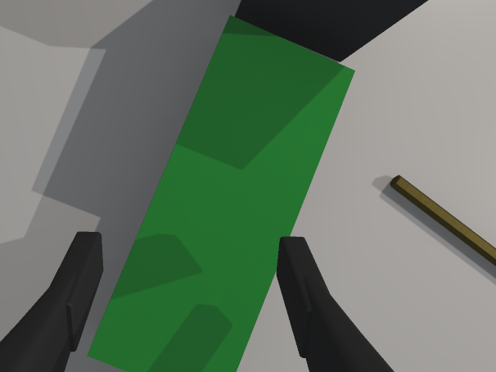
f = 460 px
The block at column 223, row 206 is located 2.5 cm from the end effector's fingertips.
The driver bit is located 11.8 cm from the end effector's fingertips.
The point at column 44, row 132 is located 8.0 cm from the end effector's fingertips.
The point at column 70, row 40 is located 9.9 cm from the end effector's fingertips.
